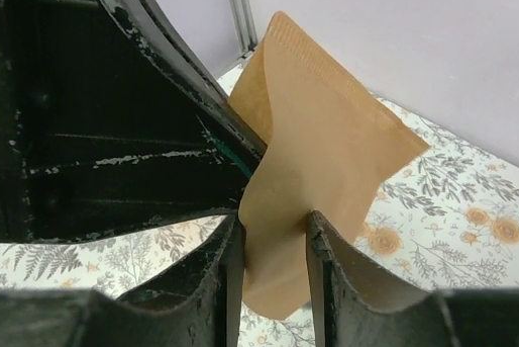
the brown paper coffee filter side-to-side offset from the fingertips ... Right: 0.02 m
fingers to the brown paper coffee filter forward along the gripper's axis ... 0.02 m
